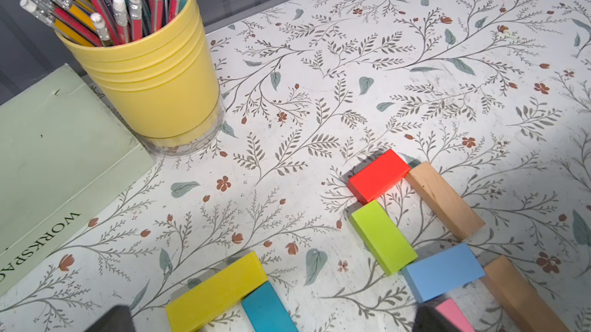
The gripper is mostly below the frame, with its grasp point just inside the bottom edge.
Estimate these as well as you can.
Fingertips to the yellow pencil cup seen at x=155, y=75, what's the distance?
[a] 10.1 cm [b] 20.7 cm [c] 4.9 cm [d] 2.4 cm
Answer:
b
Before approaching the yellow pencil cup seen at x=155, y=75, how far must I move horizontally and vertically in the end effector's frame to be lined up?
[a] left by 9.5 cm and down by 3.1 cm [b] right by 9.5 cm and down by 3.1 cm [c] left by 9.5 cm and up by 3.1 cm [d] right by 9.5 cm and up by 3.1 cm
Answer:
c
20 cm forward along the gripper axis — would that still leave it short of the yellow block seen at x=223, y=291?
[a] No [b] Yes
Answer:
a
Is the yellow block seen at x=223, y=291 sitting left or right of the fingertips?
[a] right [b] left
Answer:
b
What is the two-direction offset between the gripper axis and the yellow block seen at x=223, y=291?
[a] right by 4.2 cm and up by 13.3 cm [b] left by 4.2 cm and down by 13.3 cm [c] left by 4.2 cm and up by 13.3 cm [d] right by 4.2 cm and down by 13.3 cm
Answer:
b
